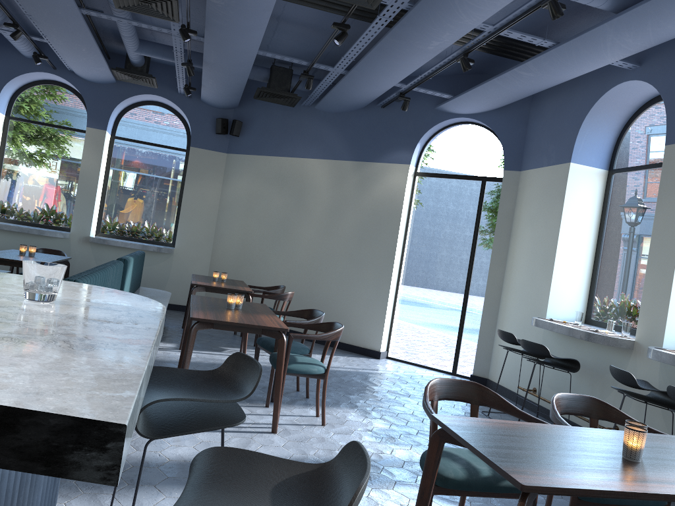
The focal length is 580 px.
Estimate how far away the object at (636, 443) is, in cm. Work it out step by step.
Endpoints: (638, 421), (631, 461)
Real span: about 15.2 cm
Span in pixels = sqrt((638 - 631)^2 + (461 - 421)^2) = 41 px
Distance from the camera = focal length * real span / span in pixels = 580 * 15.2 / 41 = 215.0 cm
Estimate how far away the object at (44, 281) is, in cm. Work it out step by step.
Endpoints: (22, 269), (66, 269)
Real span: about 11.8 cm
Span in pixels = 66 - 22 = 44 px
Distance from the camera = focal length * real span / span in pixels = 580 * 11.8 / 44 = 155.5 cm
